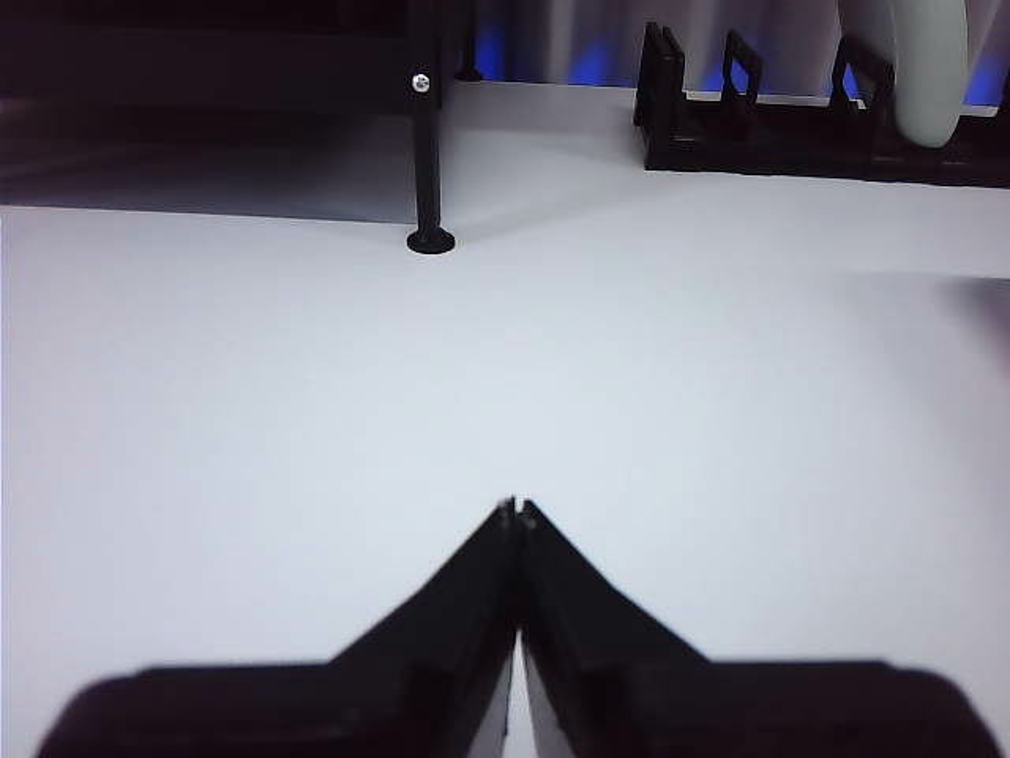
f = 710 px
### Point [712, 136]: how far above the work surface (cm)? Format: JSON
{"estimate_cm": 2.0}

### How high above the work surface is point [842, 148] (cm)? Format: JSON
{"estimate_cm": 1.9}

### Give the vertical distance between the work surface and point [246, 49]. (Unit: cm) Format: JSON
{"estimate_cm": 11.1}

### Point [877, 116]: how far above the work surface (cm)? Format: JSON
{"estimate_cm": 4.2}

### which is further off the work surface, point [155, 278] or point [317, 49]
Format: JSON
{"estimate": "point [317, 49]"}

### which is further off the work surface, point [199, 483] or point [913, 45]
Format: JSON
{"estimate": "point [913, 45]"}

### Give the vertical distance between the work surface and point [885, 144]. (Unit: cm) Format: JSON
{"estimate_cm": 2.5}

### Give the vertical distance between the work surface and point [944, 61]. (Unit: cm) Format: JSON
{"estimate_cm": 9.1}

